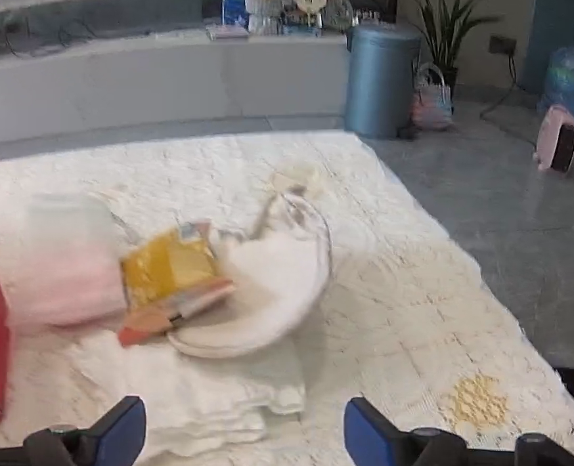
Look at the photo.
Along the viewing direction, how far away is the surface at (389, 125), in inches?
Approximately 67.7 in.

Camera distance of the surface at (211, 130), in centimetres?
Approximately 171.3 cm.

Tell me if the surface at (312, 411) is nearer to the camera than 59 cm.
Yes.

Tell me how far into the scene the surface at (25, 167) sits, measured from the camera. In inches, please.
Approximately 22.9 in.

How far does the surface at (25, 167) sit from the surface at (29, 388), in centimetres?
Approximately 38.0 cm.

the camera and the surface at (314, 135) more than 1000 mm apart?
No.

